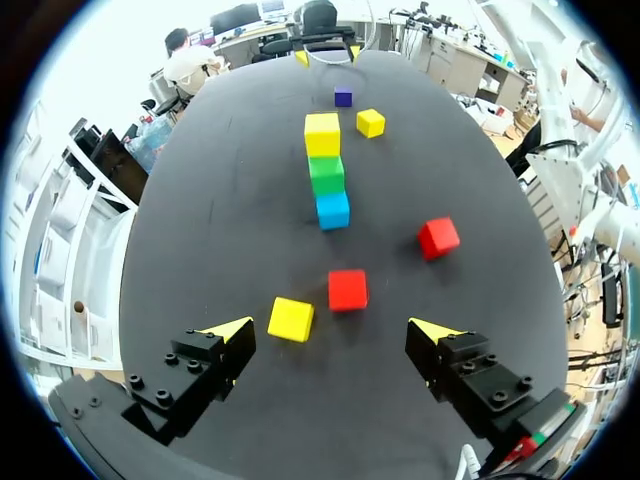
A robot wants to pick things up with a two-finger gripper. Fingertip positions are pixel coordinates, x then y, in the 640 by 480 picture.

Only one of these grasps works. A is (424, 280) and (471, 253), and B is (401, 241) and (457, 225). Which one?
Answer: B

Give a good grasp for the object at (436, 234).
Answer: [[409, 254], [459, 234]]

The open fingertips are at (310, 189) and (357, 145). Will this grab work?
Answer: No

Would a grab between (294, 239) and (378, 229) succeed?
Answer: No

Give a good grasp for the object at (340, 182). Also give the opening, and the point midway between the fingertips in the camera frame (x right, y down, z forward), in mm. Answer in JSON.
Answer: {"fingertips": [[297, 162], [352, 154]], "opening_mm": 52, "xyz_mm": [-4, -81, 186]}

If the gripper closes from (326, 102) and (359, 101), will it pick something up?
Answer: Yes

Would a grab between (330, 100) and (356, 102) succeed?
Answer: Yes

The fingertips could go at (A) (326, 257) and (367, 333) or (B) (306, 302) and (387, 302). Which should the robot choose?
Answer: A

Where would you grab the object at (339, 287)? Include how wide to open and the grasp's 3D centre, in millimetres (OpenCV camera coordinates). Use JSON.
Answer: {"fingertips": [[319, 295], [374, 292]], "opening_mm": 51, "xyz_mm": [16, 45, 188]}

